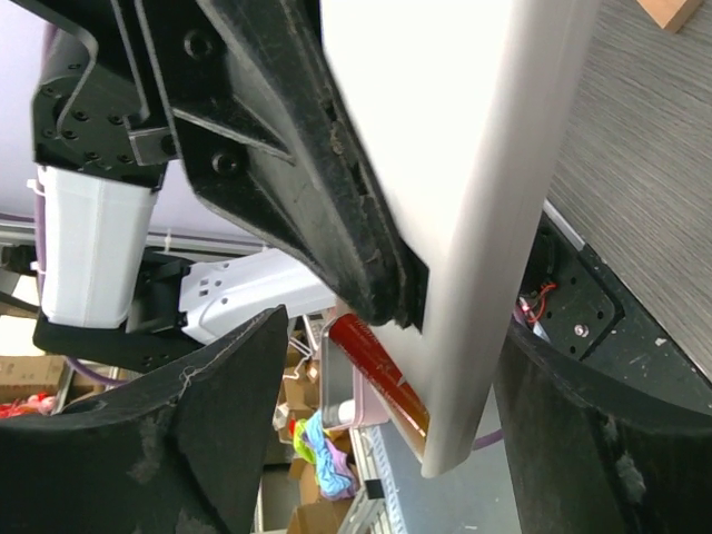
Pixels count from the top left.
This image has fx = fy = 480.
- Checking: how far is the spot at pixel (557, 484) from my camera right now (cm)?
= 8.4
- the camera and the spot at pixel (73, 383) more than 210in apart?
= no
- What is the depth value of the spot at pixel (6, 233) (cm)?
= 63.7
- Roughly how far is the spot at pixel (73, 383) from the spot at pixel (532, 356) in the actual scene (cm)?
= 423.8
